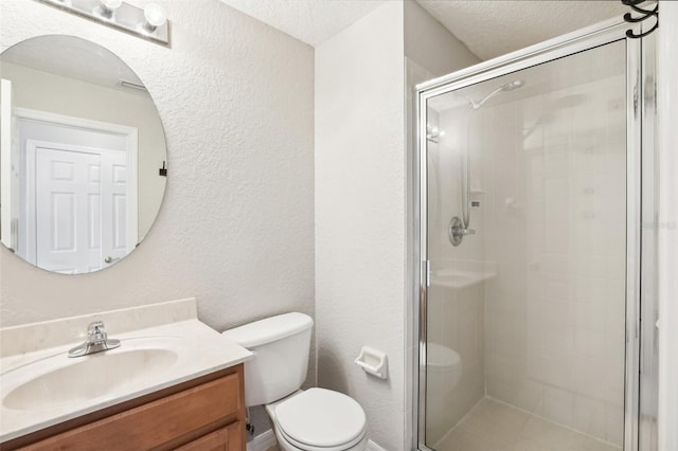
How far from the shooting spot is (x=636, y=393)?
1025 millimetres

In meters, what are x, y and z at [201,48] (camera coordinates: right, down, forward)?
(-0.65, -0.84, 1.54)

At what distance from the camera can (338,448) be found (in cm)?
123

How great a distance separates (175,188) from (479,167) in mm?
1505

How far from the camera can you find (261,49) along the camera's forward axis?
1.76 metres

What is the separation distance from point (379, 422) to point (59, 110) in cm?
198

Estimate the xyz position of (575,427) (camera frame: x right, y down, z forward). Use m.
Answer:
(1.30, 1.11, 1.80)

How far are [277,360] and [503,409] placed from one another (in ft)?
4.70

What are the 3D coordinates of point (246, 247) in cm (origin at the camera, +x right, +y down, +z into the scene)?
(-49, 11, 172)

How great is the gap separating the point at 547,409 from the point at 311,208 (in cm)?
182

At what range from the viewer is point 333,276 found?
1935mm

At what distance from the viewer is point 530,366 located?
1.97 m

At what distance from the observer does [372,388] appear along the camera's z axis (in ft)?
5.65

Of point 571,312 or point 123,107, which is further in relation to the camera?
point 571,312

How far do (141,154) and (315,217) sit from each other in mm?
978

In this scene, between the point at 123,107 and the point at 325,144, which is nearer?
the point at 123,107

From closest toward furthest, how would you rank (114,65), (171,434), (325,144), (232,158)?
(171,434) → (114,65) → (232,158) → (325,144)

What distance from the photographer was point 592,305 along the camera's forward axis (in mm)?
1714

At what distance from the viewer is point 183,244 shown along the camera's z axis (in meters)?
1.50

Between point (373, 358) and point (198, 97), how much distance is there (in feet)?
5.10

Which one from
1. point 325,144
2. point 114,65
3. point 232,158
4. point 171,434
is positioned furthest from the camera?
point 325,144

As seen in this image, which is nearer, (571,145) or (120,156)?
(120,156)

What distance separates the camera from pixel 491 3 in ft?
5.33
